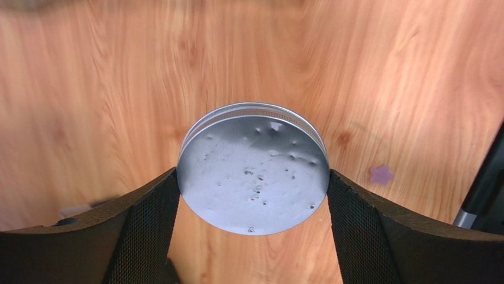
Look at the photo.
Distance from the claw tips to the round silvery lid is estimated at 1.7 centimeters.
